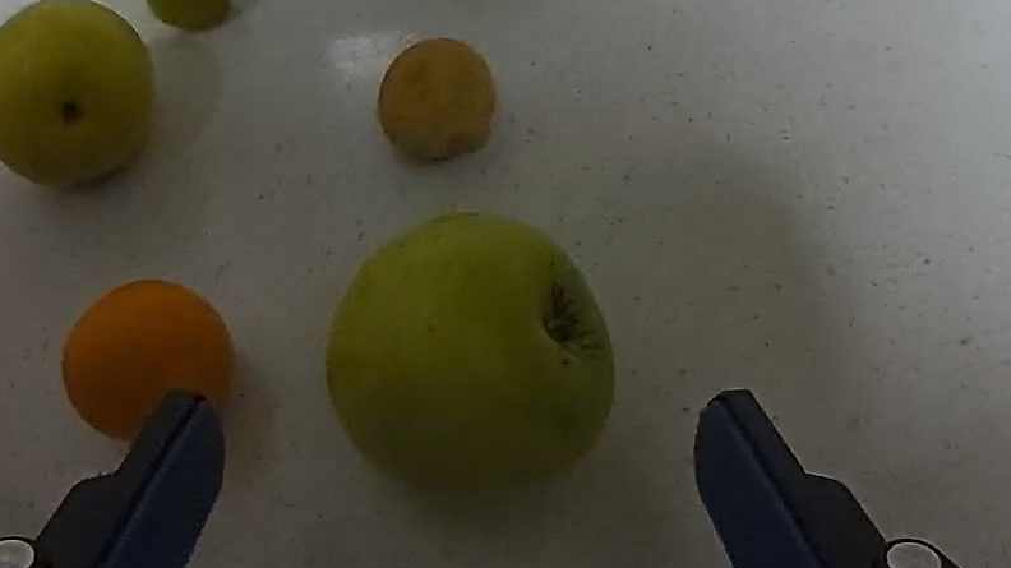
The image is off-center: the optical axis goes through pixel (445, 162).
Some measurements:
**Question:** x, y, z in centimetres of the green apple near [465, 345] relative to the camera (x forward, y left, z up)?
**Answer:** (11.6, -0.1, -2.4)

